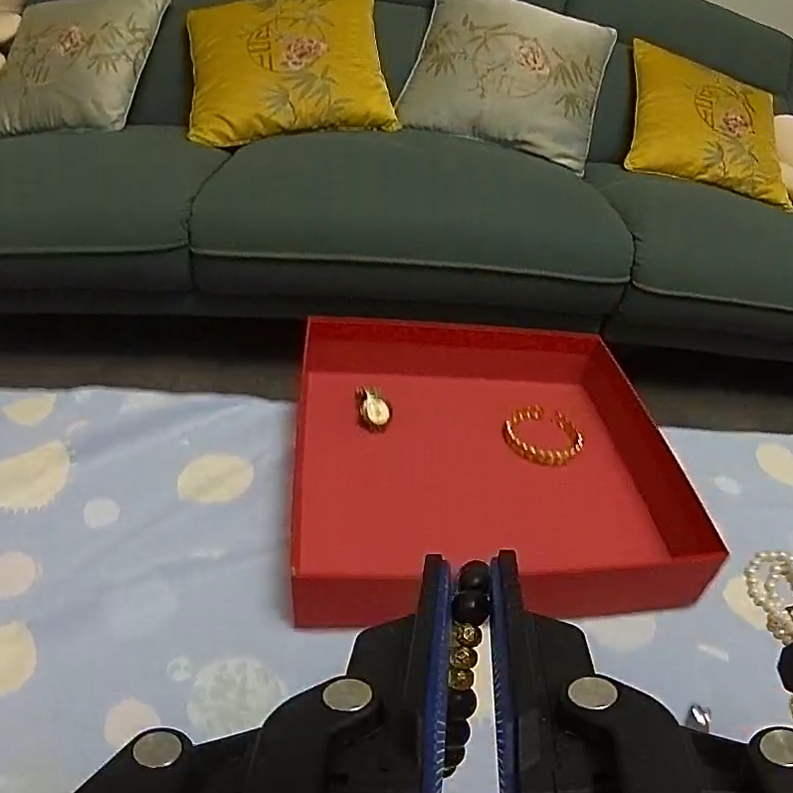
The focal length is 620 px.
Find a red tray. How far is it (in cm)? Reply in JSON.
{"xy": [613, 528], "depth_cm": 40.1}
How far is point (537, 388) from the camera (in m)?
0.52
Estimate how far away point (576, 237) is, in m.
0.95
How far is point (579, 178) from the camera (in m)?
1.11
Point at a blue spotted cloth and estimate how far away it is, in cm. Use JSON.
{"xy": [44, 578], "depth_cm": 28.0}
